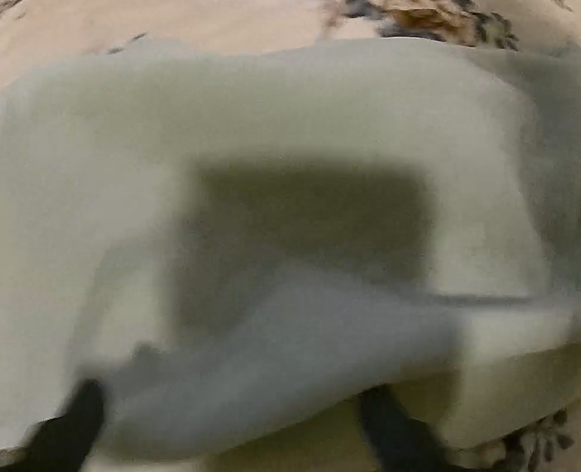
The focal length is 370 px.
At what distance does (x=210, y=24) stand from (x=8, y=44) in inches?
7.65

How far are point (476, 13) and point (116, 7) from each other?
1.103 ft

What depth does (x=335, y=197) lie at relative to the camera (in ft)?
0.54

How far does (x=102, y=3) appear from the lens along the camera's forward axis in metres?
0.25

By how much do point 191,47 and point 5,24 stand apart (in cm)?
22.0

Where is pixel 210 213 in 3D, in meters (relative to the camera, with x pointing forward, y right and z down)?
(0.160, -0.035, -0.010)

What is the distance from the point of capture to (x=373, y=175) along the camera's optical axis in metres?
0.17

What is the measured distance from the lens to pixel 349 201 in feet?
0.54

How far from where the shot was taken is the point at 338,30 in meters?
0.25

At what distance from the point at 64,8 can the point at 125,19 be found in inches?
3.17

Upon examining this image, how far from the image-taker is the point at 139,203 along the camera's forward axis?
0.522 feet

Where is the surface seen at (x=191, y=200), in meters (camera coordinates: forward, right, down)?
(0.161, -0.044, -0.017)

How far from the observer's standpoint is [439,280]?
15.4cm

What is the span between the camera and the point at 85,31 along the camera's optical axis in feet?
0.77

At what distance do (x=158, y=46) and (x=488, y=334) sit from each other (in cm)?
26.8

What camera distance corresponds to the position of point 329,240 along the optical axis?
15.8 cm

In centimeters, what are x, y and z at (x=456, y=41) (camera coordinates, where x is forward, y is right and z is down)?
(26.7, 15.0, -17.2)
